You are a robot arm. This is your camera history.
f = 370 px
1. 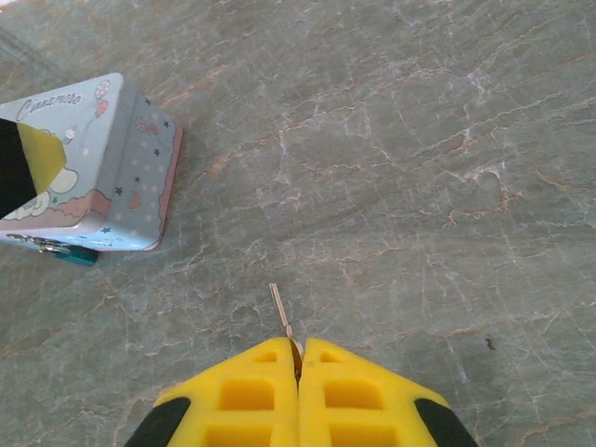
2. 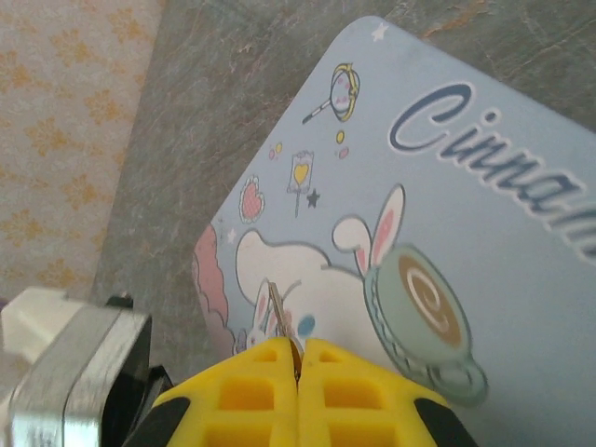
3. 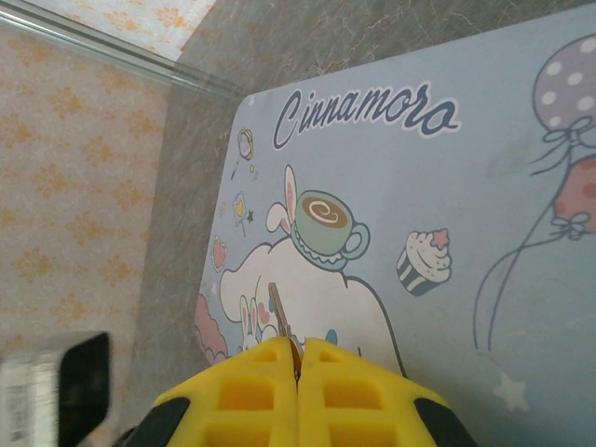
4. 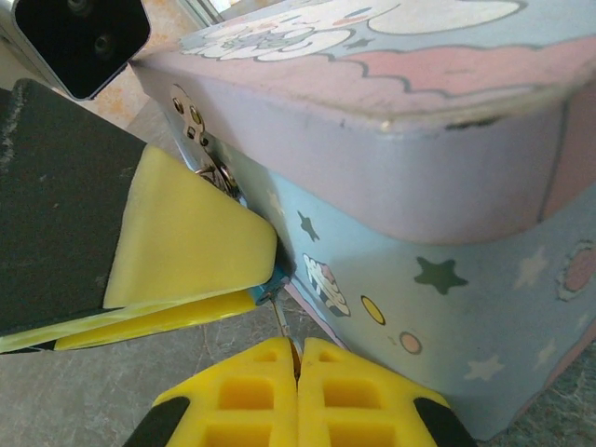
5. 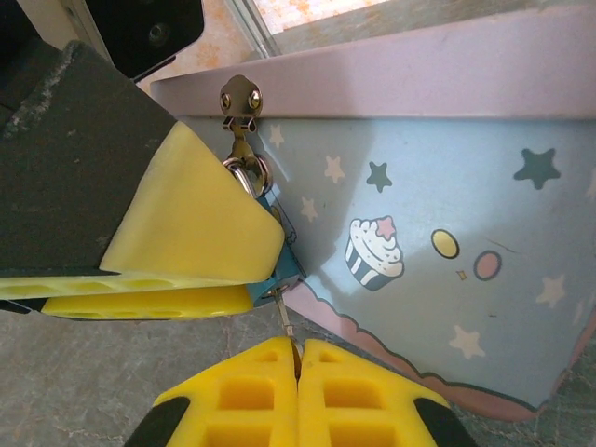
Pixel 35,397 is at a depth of 28 cm.
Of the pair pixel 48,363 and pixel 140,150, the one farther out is pixel 48,363.
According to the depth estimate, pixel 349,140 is 9 cm from the camera.
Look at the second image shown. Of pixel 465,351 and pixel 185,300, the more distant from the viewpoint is pixel 185,300.
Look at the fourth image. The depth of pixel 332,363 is 8 cm.
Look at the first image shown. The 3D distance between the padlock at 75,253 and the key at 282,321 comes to 21 cm.
